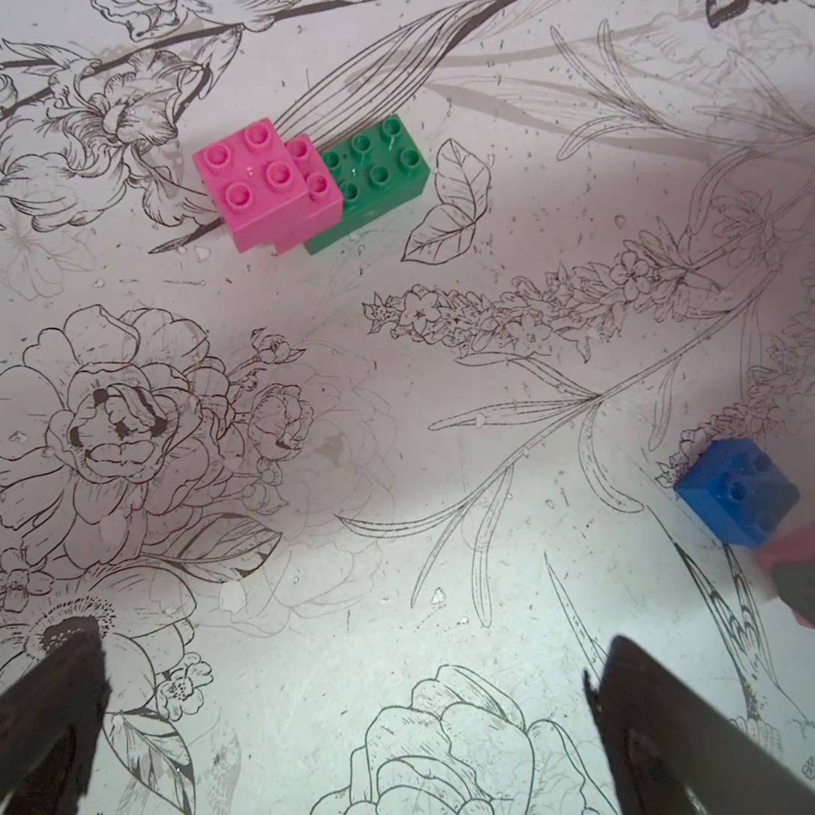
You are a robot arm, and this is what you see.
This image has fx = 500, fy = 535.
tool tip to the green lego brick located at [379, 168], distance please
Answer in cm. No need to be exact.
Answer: Roughly 19 cm.
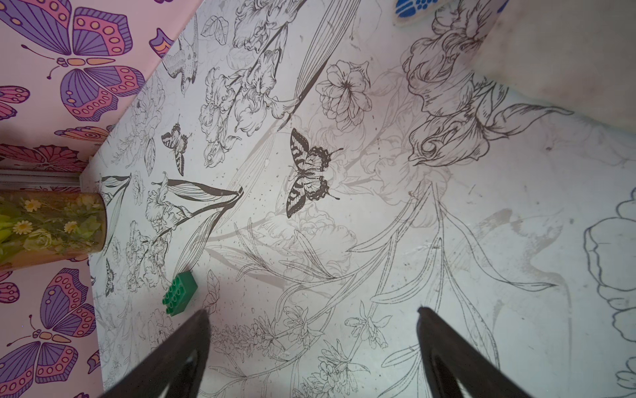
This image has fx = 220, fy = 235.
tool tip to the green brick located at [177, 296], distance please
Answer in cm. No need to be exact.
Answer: Roughly 33 cm.
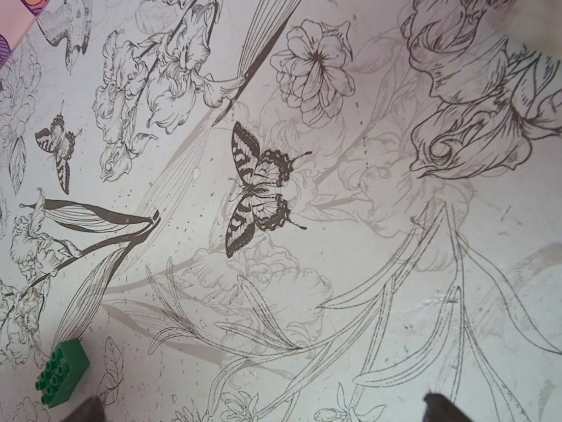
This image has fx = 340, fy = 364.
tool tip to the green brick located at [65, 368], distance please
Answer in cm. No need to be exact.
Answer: Roughly 32 cm.
